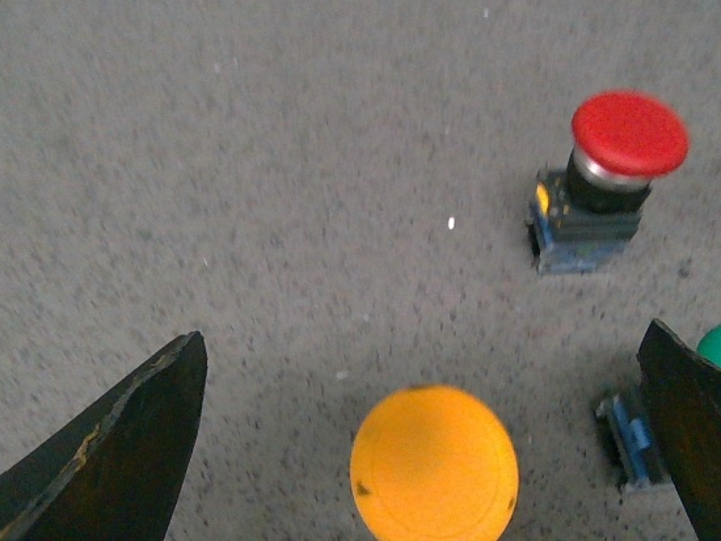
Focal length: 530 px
[request] Moving straight at a fixed speed, which of the yellow button seen at 434,459 or the red button seen at 625,131 would take the camera fewer seconds to touch?
[reply] The yellow button
[request] Were the yellow button seen at 434,459 and the red button seen at 625,131 swapped, would the camera then see the yellow button seen at 434,459 to the right or left of the red button seen at 625,131?
[reply] Right
[request] If the yellow button seen at 434,459 were pushed straight toward the red button seen at 625,131, which way would it move from the camera's view, left or right?
[reply] Right
[request] Imagine walking toward the camera from a point far beyond both objects along its line of sight. Which would you reach first, the red button seen at 625,131 or the yellow button seen at 434,459?
[reply] The red button
